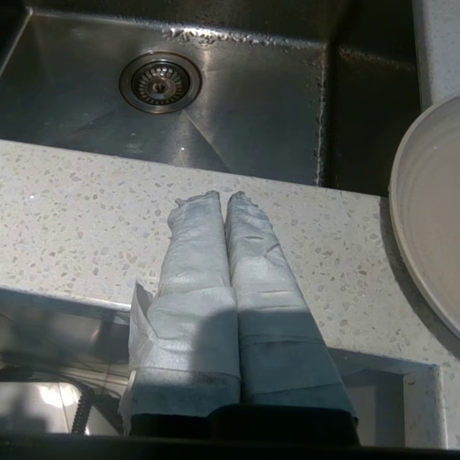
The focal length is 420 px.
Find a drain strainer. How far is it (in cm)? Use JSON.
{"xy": [161, 75], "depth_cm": 60.6}
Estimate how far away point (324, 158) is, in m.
0.534
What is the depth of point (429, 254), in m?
0.234
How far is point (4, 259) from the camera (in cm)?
24.6
